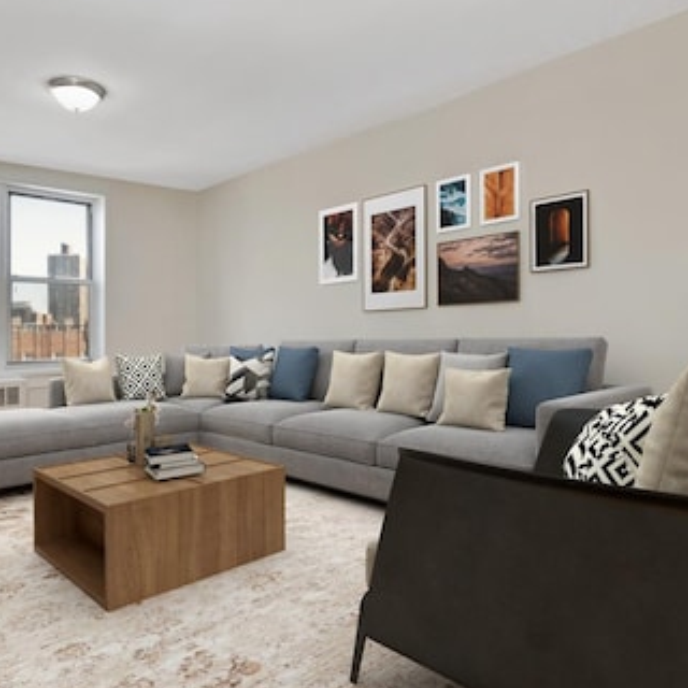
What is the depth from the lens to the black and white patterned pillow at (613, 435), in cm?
145.7
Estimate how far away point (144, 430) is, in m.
2.709
